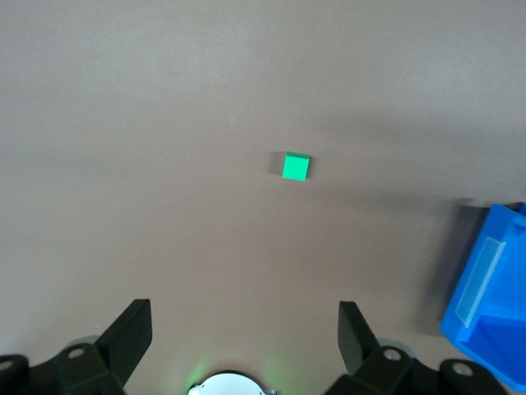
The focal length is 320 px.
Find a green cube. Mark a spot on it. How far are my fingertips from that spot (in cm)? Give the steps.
Where the fingertips would meet: at (245, 321), depth ≈ 16.4 cm
Green cube: at (297, 162), depth ≈ 47.8 cm
Forward = object depth - fingertip depth = 47.8 - 16.4 = 31.4 cm
Right of the fingertips ≈ 5.8 cm
Down from the fingertips ≈ -12.0 cm
Straight-line distance = sqrt(forward^2 + right^2 + down^2) = sqrt(31.4^2 + 5.8^2 + (-12.0)^2) = 34.1 cm
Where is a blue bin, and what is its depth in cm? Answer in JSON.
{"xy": [497, 271], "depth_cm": 47.4}
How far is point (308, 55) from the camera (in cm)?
45.3
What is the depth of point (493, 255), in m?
0.47
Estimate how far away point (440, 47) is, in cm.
43.6
